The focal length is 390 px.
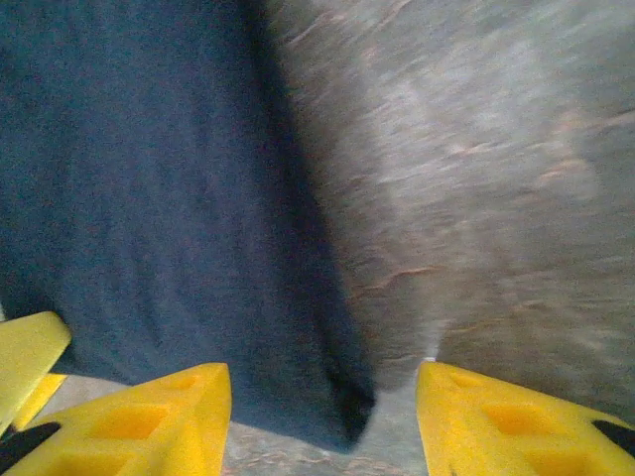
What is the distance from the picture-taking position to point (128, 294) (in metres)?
0.161

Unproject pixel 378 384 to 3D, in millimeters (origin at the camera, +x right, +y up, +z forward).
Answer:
(16, -42, 109)

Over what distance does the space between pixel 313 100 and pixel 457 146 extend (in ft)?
0.126

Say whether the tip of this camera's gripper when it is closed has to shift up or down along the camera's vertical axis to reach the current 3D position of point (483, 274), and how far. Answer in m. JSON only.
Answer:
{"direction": "up", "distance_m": 0.027}

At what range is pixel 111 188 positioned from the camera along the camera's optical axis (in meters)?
0.153

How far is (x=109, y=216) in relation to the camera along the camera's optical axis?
15.8cm

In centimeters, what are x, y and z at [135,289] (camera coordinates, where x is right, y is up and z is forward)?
(-7.6, -2.2, 15.8)

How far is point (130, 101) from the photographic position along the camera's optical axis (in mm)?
134

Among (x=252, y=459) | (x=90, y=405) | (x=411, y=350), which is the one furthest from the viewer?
(x=252, y=459)

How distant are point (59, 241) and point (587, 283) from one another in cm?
20.6

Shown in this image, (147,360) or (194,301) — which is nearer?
(194,301)

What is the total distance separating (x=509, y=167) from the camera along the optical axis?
0.073 meters

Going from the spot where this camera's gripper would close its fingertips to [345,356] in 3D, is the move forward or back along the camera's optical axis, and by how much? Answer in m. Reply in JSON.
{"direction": "forward", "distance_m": 0.018}

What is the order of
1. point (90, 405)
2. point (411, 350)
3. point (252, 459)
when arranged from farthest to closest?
point (252, 459)
point (411, 350)
point (90, 405)

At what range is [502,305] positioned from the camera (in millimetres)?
81

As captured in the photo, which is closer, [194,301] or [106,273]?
[194,301]

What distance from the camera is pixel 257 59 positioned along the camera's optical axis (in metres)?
0.103

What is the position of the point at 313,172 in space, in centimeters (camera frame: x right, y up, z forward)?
(-0.2, 1.7, 10.3)

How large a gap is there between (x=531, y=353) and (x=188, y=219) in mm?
107

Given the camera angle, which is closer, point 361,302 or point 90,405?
point 90,405

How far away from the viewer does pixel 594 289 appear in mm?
70

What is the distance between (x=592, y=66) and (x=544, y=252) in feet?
0.107

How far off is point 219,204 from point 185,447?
7.2cm

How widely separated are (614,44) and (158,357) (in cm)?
17.1

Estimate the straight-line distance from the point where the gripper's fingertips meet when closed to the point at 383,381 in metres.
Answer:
0.022

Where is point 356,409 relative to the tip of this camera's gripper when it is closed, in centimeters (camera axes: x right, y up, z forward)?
(1.0, -1.7, 2.1)

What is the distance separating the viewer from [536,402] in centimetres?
7.0
